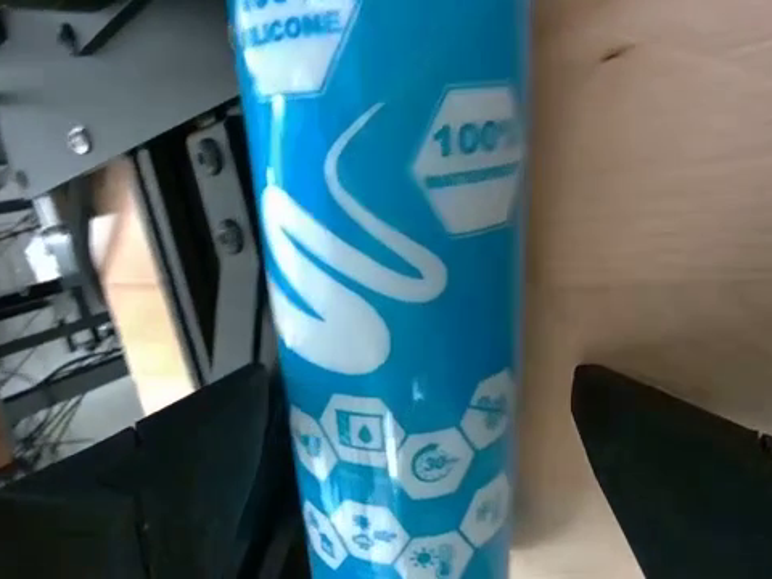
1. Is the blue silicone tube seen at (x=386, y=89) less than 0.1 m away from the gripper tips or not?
Yes
